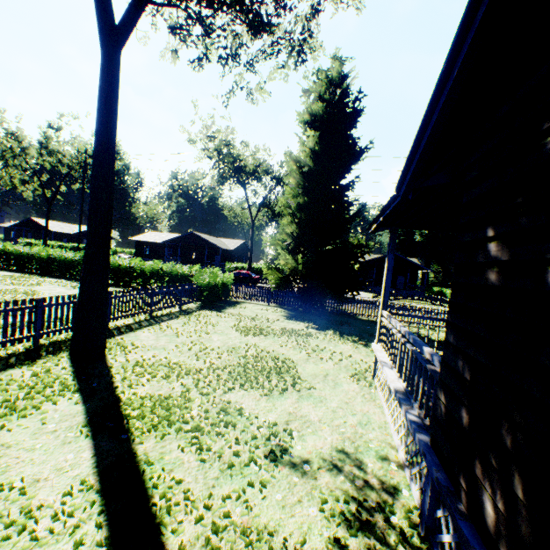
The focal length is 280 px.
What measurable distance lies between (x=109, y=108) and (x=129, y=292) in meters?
6.65

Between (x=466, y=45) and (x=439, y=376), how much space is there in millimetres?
3412

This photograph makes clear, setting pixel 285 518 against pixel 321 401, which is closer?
pixel 285 518

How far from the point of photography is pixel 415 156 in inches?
150

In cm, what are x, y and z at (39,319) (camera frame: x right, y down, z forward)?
(-660, 125, 790)

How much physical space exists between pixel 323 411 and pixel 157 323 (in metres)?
8.19

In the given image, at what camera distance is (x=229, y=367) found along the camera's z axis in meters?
7.80

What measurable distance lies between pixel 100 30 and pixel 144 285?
16.2 m

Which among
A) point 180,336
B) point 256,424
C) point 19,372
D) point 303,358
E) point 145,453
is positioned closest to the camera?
point 145,453

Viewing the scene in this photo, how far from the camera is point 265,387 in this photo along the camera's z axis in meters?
6.89

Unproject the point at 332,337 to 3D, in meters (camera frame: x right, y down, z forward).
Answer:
(2.61, 2.86, 12.76)

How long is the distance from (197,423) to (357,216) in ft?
51.6

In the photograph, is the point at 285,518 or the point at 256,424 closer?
the point at 285,518

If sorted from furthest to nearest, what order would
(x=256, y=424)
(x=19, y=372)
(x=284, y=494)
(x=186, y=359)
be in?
(x=186, y=359) → (x=19, y=372) → (x=256, y=424) → (x=284, y=494)

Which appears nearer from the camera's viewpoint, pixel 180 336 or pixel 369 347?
pixel 180 336

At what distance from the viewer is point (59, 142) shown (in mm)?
41897

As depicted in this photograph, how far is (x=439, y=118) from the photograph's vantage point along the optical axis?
306cm

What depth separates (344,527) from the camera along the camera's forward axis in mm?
3421

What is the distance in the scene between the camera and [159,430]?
4815 millimetres

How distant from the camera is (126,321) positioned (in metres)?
11.7

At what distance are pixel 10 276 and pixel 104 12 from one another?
65.9 feet

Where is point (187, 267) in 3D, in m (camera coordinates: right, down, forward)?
(-6.48, -0.54, 20.84)

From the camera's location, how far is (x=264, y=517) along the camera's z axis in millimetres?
3443
